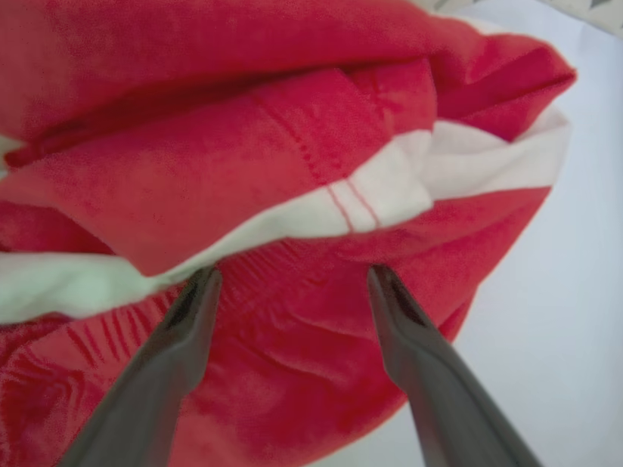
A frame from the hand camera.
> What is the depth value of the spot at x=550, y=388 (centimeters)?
approximately 15.5 centimeters
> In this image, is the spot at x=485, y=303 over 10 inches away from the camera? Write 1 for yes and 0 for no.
0
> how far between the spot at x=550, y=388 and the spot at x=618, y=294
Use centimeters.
approximately 4.8 centimeters
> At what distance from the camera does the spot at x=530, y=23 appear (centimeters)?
approximately 13.5 centimeters
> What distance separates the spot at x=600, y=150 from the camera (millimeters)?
approximately 145 millimeters
